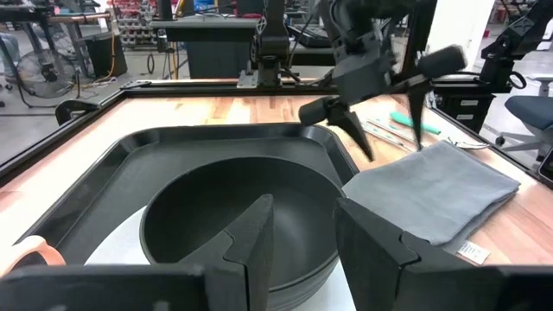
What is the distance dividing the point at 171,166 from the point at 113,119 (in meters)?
0.268

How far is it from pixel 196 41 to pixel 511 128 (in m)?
2.370

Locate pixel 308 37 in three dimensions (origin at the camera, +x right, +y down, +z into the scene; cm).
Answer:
(10.2, -42.1, 97.6)

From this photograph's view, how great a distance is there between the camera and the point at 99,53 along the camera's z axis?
137.46 inches

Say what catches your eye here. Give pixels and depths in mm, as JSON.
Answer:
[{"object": "small white tag", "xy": [471, 251], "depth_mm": 275}, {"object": "grey napkin", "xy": [429, 192], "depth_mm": 332}]

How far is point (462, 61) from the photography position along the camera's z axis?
0.278 metres

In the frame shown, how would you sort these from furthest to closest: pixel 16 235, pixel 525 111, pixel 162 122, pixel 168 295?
pixel 525 111
pixel 162 122
pixel 16 235
pixel 168 295

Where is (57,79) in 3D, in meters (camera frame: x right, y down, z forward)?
(-2.542, -0.906, 3.176)

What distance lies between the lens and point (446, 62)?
282 millimetres

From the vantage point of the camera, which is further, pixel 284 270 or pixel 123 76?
pixel 123 76

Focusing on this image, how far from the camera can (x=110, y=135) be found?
1.709ft

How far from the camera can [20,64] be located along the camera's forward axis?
3.071 meters

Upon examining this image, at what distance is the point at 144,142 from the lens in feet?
1.604

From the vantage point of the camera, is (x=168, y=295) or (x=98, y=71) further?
(x=98, y=71)

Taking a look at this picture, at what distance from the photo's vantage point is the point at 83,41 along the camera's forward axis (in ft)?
11.177

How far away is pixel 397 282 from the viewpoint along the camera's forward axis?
0.060m

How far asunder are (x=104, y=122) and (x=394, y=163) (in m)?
0.558

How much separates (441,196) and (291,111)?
363 millimetres
